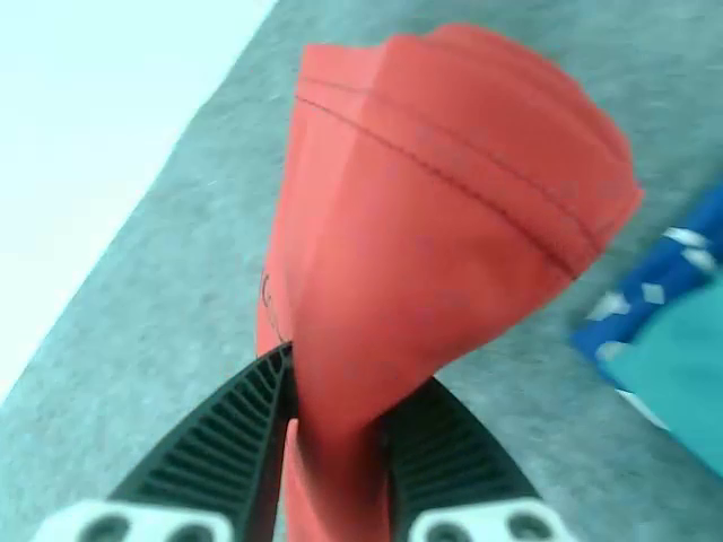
the patterned blue shirt at (633, 304) z distance from camera (mm) = 225
3D dist the spot at (508, 355) to the patterned blue shirt at (633, 304) (mm) = 61
true distance the spot at (503, 27) to the spot at (531, 468) (mm) = 226
depth to the spot at (503, 27) (mm) = 274
depth reading for the spot at (556, 454) (mm) = 240
measured depth of the spot at (531, 468) (mm) = 244
lens-to-spot at (508, 355) distance (mm) = 253
camera-to-spot at (679, 124) distance (mm) = 233
